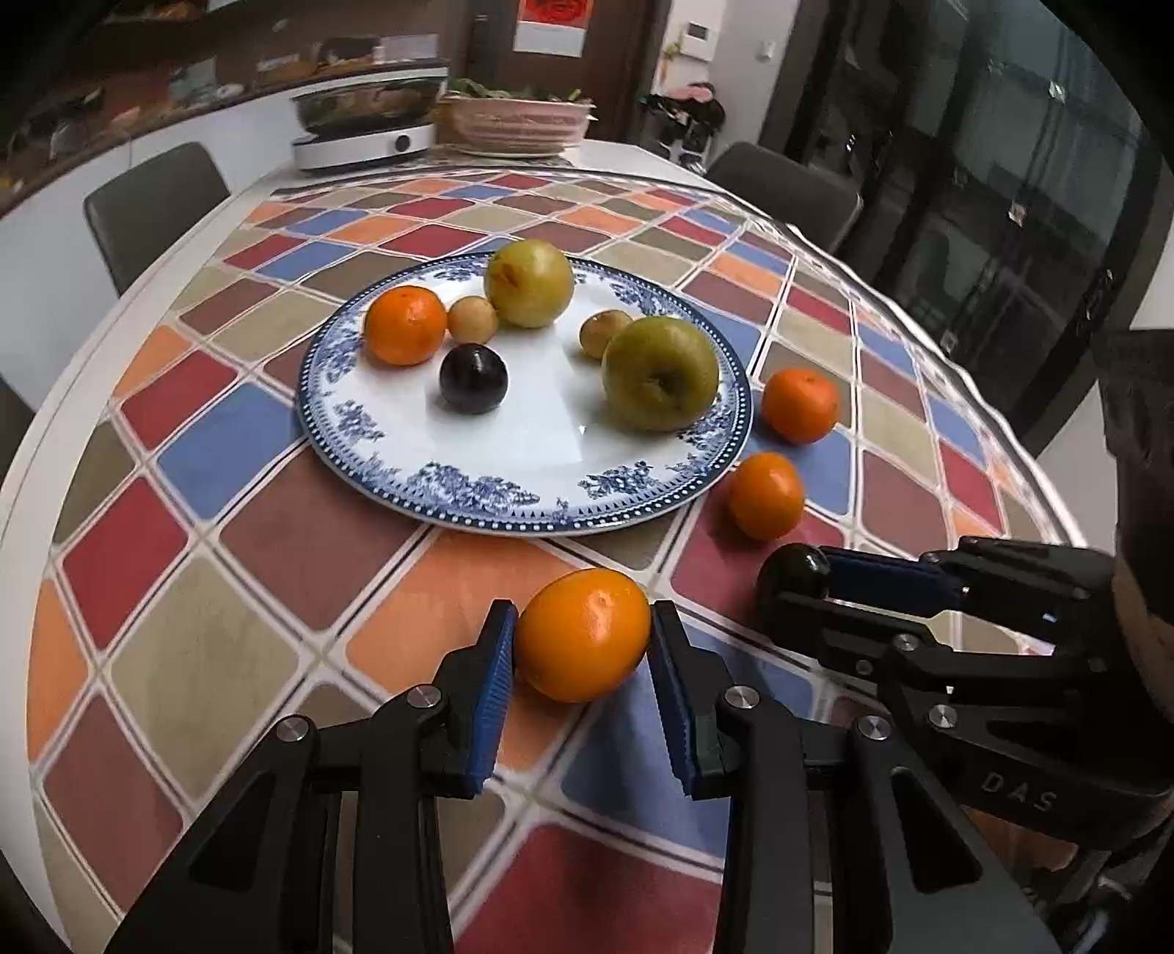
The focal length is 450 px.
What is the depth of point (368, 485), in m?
0.14
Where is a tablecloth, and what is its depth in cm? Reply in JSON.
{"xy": [241, 652], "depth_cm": 11.0}
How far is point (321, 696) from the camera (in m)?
0.11
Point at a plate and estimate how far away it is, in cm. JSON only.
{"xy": [513, 499], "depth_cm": 15.1}
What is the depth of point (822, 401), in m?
0.19
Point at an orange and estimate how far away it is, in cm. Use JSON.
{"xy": [582, 633], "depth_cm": 10.3}
